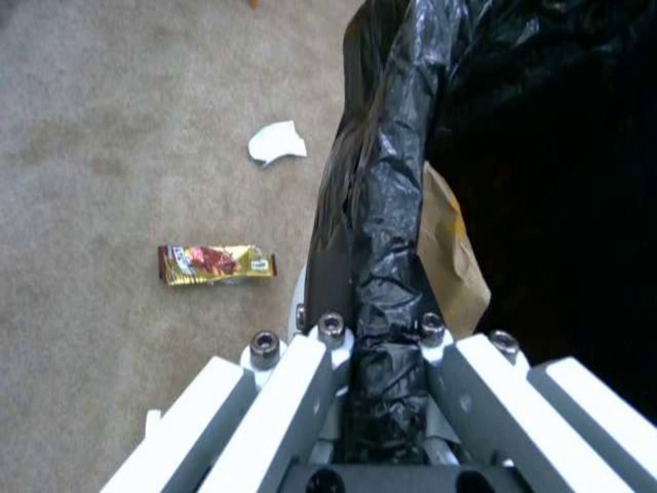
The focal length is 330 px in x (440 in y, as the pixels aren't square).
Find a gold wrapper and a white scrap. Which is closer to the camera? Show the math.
Gold wrapper: at (215, 264), depth ≈ 58.4 cm
White scrap: at (276, 140), depth ≈ 76.6 cm
Compare the depths: 58.4 < 76.6
Closer to the camera: gold wrapper
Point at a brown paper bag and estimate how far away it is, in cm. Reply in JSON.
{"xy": [448, 264], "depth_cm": 19.9}
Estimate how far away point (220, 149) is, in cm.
71.1
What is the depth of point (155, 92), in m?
0.701
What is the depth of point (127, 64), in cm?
69.9
